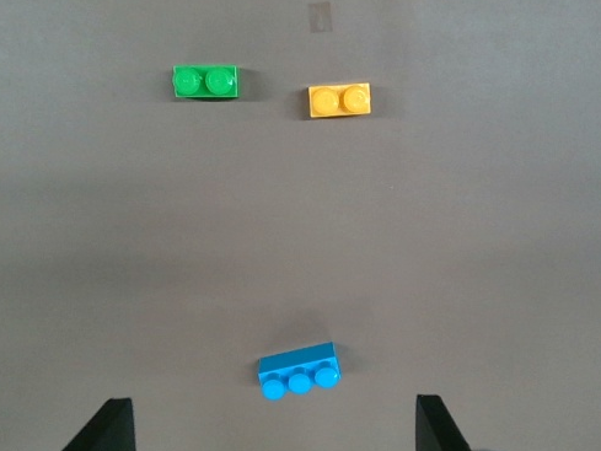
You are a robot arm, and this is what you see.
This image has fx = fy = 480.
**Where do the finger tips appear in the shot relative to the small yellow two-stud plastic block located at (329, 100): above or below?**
below

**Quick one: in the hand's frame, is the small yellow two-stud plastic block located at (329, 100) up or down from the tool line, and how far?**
161mm up

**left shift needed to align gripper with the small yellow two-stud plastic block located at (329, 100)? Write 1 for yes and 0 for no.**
0

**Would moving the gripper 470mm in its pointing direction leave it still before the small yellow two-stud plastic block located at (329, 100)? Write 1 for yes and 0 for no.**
0

